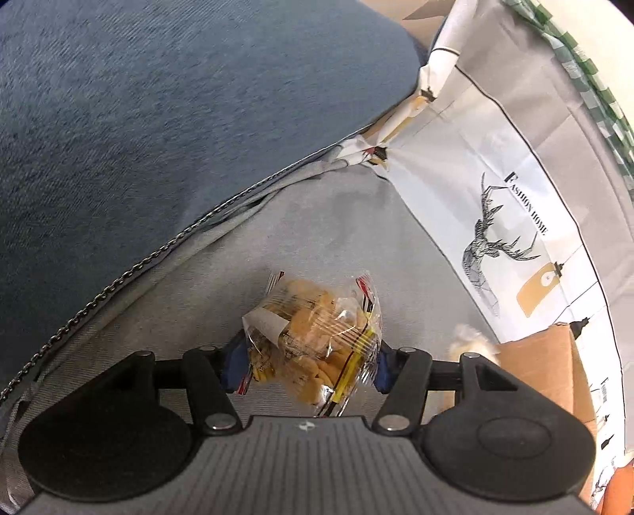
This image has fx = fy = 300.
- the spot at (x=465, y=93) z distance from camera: 377 millimetres
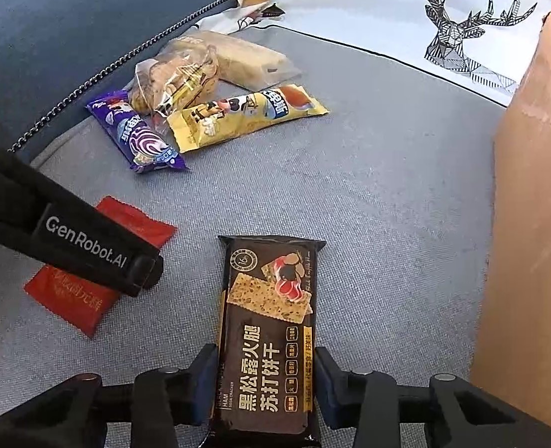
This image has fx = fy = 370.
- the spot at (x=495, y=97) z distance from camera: 328 millimetres
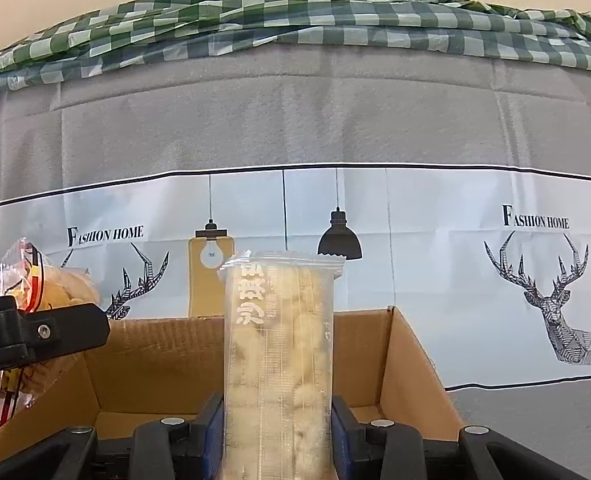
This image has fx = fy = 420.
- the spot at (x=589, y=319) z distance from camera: 498 millimetres
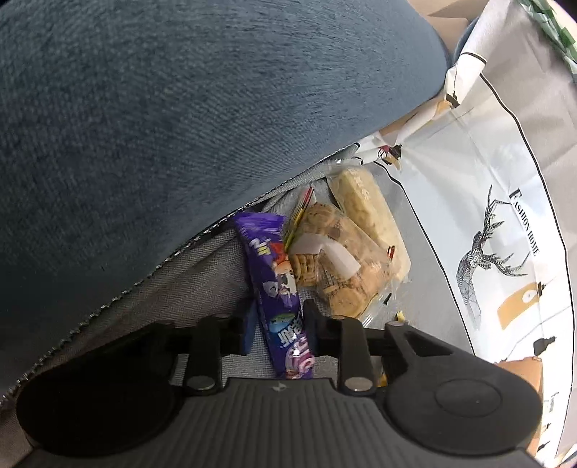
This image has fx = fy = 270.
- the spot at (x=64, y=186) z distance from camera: 31 millimetres
